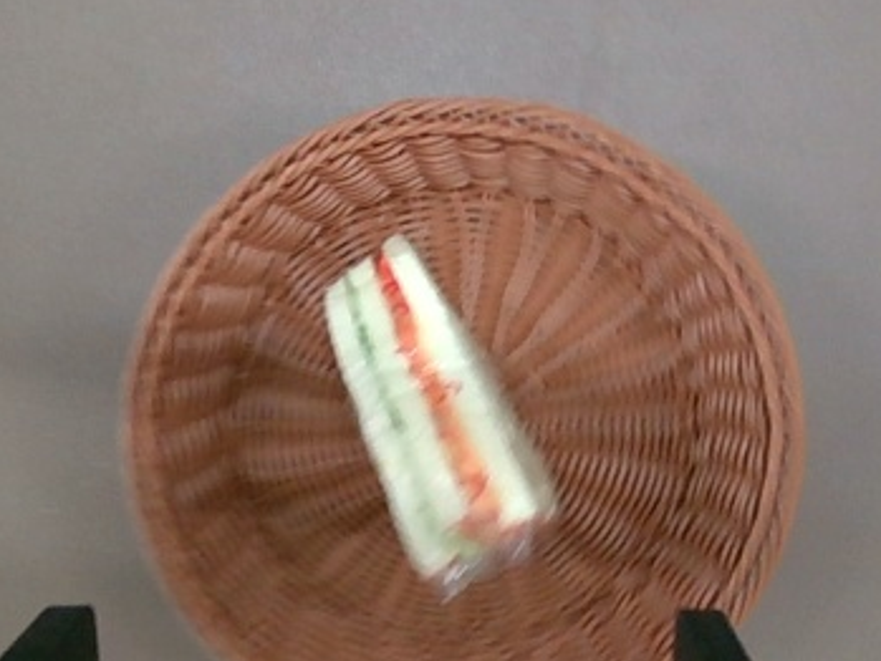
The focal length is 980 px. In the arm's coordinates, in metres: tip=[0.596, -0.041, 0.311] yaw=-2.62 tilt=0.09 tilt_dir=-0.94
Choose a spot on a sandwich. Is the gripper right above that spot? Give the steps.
Sandwich: at (435, 409)
Where the gripper would land: (437, 406)
Offset right in the image: about -0.001 m
Offset up in the image: about -0.002 m
Image right, in the arm's axes = (cos(yaw), sin(yaw)) = (cos(-2.62), sin(-2.62)) = (-0.867, -0.498)
Image up, in the arm's axes = (-sin(yaw), cos(yaw)) = (0.498, -0.867)
Move = offset right * image right + offset up * image up = -0.001 * (-0.867, -0.498) + (-0.002) * (0.498, -0.867) = (0.000, 0.002) m
Target = tip + move = (0.596, -0.041) + (0.000, 0.002) = (0.596, -0.039) m
Length of the move = sqrt(0.000^2 + 0.002^2) = 0.002 m
Lined up (within 0.02 m)? 0.002 < 0.02, so yes
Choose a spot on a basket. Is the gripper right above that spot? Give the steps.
Basket: at (258, 523)
Where the gripper would land: (437, 406)
Offset right in the image: about -0.090 m
Offset up in the image: about -0.073 m
Image right, in the arm's axes = (cos(yaw), sin(yaw)) = (cos(-2.62), sin(-2.62)) = (-0.867, -0.498)
Image up, in the arm's axes = (-sin(yaw), cos(yaw)) = (0.498, -0.867)
Move = offset right * image right + offset up * image up = -0.090 * (-0.867, -0.498) + (-0.073) * (0.498, -0.867) = (0.042, 0.108) m
Target = tip + move = (0.596, -0.041) + (0.042, 0.108) = (0.638, 0.067) m
Length of the move = sqrt(0.042^2 + 0.108^2) = 0.116 m
Lined up (within 0.02 m)? 0.116 >= 0.02, so no
